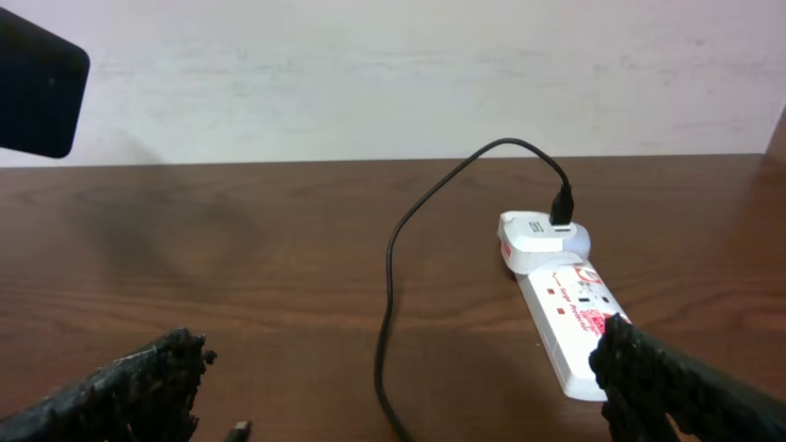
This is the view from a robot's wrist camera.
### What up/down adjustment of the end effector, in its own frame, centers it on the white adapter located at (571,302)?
110 mm down

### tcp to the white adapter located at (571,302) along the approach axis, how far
175 mm

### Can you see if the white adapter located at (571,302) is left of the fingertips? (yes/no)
no

